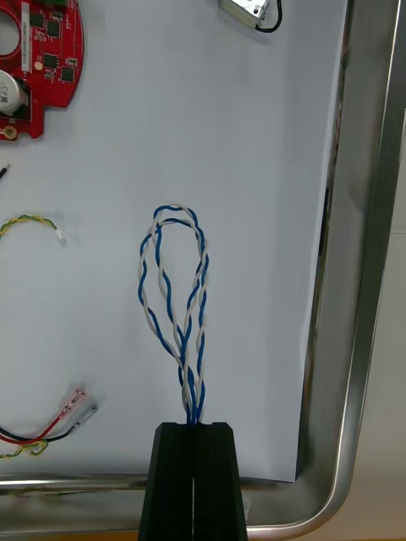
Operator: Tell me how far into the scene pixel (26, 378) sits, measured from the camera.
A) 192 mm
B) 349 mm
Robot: A
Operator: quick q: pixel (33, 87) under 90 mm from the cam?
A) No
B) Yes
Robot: A
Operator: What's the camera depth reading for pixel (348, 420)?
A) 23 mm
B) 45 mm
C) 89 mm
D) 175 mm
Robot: D
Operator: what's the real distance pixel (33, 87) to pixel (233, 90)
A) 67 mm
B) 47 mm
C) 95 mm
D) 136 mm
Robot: C
